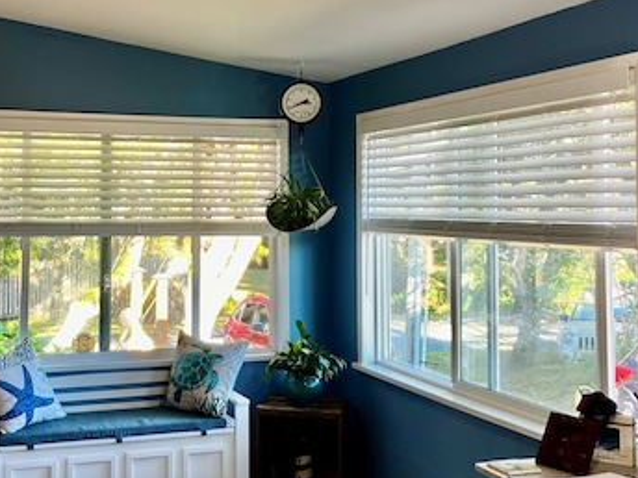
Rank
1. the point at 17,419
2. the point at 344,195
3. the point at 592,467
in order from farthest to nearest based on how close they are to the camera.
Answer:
the point at 344,195
the point at 17,419
the point at 592,467

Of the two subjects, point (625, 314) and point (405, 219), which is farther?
point (405, 219)

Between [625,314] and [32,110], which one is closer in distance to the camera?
[625,314]

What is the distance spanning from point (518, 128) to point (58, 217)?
2393 mm

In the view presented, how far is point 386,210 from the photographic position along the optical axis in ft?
14.9

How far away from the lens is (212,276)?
490cm

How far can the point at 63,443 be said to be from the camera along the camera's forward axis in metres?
4.09

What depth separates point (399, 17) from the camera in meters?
3.59

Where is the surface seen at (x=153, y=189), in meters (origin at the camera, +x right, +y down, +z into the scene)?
(-0.91, -0.27, 4.70)

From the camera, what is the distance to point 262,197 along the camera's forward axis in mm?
4950

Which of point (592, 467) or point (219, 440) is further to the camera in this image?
point (219, 440)

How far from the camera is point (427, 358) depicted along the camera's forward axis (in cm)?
439

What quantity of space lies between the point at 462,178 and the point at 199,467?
1.92 meters

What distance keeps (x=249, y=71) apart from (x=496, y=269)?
6.19 feet

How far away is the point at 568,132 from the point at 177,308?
7.94ft

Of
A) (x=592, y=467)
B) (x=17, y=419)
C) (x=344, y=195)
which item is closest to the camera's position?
(x=592, y=467)

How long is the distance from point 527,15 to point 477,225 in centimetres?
92

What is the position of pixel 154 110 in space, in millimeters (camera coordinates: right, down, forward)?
(-900, -707, 4666)

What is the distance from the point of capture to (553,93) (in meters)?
3.37

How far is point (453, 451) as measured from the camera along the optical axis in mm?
4023

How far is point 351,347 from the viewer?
4903 millimetres

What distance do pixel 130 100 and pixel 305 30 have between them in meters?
1.19

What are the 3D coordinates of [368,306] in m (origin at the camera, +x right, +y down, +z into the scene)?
(0.26, 0.36, 4.77)
